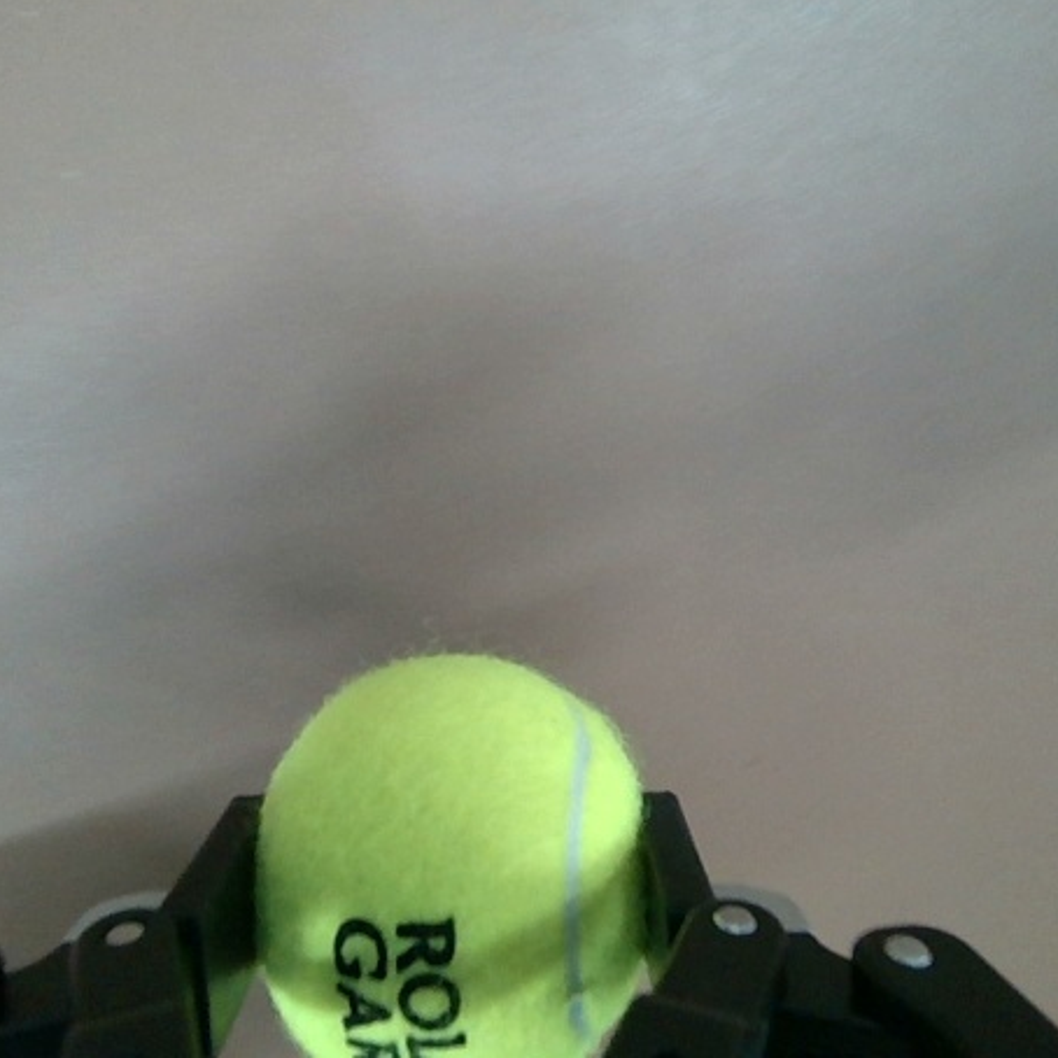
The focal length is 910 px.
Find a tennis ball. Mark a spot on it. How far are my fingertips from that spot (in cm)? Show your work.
Where the fingertips would meet: pixel (453, 830), depth: about 16.4 cm
Tennis ball: pixel (453, 812), depth: about 12.5 cm
Ahead = object depth - fingertip depth = 12.5 - 16.4 = -3.9 cm
Right of the fingertips: about 0.2 cm
Down from the fingertips: about -1.7 cm
Total distance = sqrt(ahead^2 + right^2 + down^2) = sqrt((-3.9)^2 + 0.2^2 + (-1.7)^2) = 4.3 cm
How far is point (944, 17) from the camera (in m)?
0.239
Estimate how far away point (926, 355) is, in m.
0.267
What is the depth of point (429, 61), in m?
0.246
